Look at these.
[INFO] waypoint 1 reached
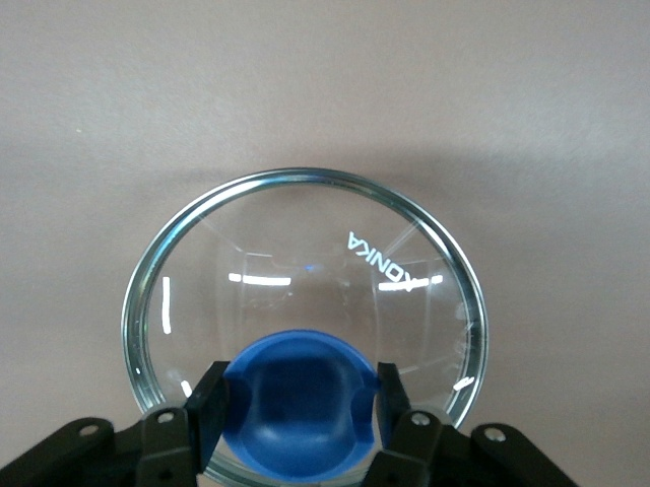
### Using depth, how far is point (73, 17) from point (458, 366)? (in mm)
287 mm

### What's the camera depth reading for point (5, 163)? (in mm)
236 mm

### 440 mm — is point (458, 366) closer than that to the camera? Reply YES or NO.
YES

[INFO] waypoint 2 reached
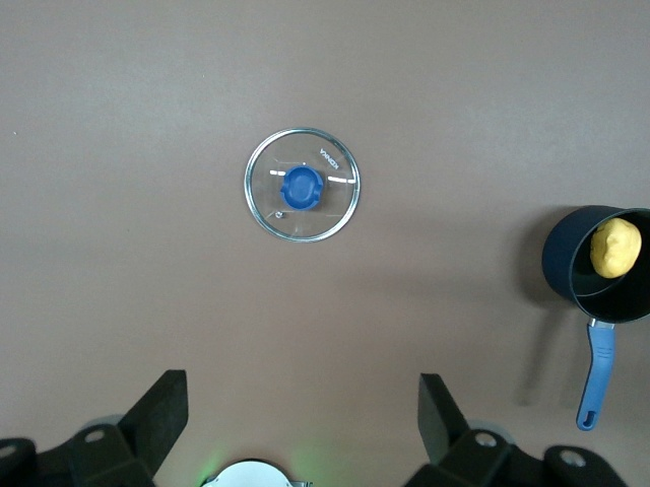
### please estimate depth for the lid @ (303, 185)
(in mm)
537 mm

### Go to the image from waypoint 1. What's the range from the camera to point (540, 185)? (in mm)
259 mm

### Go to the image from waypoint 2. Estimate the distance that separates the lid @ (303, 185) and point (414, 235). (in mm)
199 mm

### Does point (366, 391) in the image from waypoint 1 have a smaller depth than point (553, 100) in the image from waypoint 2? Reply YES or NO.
YES

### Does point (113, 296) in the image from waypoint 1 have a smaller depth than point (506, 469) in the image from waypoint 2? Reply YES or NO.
NO

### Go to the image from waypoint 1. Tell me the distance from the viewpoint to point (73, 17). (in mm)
221 mm

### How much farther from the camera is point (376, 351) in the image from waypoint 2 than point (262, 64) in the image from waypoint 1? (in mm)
424 mm

